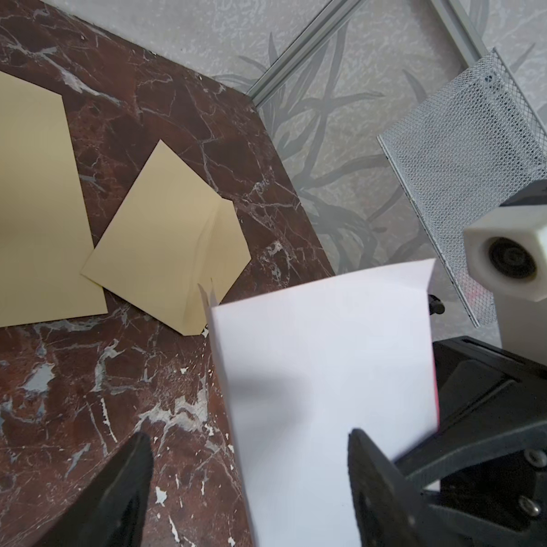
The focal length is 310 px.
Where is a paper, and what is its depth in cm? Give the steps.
Location: (172, 245)
Edge pixels: (120, 206), (237, 277)
Size in pixels = sqrt((237 - 120)**2 + (277 - 206)**2) = 137 px
Physical size ~ 16.2 cm
Distance from the camera = focal length * physical size / size in pixels = 310 * 16.2 / 137 = 36.7 cm
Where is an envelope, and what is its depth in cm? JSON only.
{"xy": [2, 234], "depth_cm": 22.8}
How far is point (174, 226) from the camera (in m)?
0.361
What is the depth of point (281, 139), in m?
0.737
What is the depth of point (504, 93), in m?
0.490
